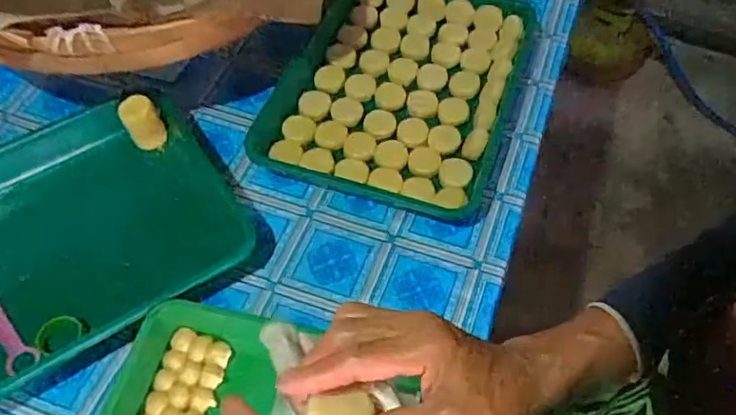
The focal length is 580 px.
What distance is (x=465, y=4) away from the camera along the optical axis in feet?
2.610

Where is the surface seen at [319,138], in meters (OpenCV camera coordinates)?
(-0.056, -0.082, 0.704)

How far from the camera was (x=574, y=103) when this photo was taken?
1.605 metres

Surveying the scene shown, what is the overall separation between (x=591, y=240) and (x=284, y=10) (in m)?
1.112

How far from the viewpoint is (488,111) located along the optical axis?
2.288ft

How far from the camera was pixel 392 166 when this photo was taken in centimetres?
68.1

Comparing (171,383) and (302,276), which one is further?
(302,276)

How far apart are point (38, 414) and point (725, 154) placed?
1699mm

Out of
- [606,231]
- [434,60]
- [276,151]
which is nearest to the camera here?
[276,151]

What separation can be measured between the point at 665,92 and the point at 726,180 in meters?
0.309

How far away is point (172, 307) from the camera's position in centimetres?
56.8

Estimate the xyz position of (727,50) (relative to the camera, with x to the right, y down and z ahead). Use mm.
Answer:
(1074, -468, 1651)

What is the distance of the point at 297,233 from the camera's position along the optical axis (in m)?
0.660

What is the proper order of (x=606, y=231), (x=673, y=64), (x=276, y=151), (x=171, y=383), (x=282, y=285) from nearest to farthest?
(x=171, y=383)
(x=282, y=285)
(x=276, y=151)
(x=606, y=231)
(x=673, y=64)

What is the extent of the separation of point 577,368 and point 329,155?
1.369 ft

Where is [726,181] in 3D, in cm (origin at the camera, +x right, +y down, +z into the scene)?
(99.9, -7.3, 153.6)

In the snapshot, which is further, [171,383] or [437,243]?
[437,243]

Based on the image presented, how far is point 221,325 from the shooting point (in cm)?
57.6

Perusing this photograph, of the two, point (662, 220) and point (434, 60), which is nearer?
point (434, 60)

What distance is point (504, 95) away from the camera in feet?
2.334

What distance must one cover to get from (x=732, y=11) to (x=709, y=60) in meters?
0.143

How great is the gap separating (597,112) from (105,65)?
136.3 centimetres

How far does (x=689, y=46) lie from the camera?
1648 millimetres
